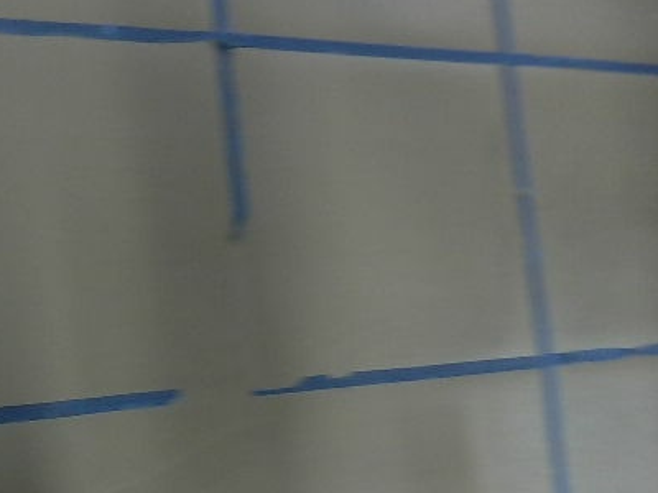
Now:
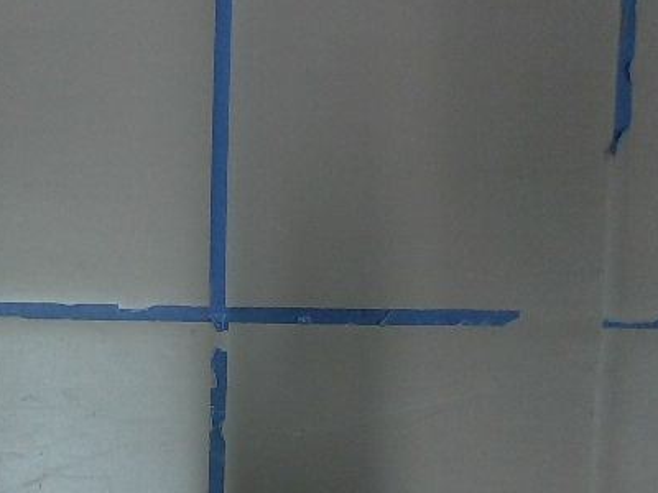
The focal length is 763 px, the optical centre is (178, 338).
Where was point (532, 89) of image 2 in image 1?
[162, 185]
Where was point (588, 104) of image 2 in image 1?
[212, 196]
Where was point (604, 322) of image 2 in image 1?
[252, 392]
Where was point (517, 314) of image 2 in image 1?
[176, 393]
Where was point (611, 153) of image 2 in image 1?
[232, 240]
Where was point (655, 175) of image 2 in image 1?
[276, 255]
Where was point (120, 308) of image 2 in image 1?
out of view
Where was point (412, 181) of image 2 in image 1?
[63, 275]
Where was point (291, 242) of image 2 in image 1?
out of view
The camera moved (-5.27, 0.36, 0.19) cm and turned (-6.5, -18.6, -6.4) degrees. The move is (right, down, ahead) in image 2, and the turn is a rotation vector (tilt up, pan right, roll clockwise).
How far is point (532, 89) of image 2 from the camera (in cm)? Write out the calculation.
Match in image 1: (162, 185)
Lens distortion: small
With the camera's turn undone = (162, 185) rotated by (6.5, 18.6, 6.4) degrees = (445, 95)
Parallax in x = 445 - 532 = -87 px
Pixels from centre = 445 - 178 = 267 px
Depth = (focal length * move right - pixels from centre * move ahead) / parallax = (763 * (-5.27) - 267 * 0.19) / (-87) = (-4021.01 - 50.73) / (-87) = -4071.74 / (-87) = 46.8 cm
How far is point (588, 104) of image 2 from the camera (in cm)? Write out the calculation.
Match in image 1: (212, 196)
Lens distortion: small
With the camera's turn undone = (212, 196) rotated by (6.5, 18.6, 6.4) degrees = (501, 109)
Parallax in x = 501 - 588 = -87 px
Pixels from centre = 501 - 178 = 323 px
Depth = (focal length * move right - pixels from centre * move ahead) / parallax = (763 * (-5.27) - 323 * 0.19) / (-87) = (-4021.01 - 61.37) / (-87) = -4082.38 / (-87) = 46.9 cm
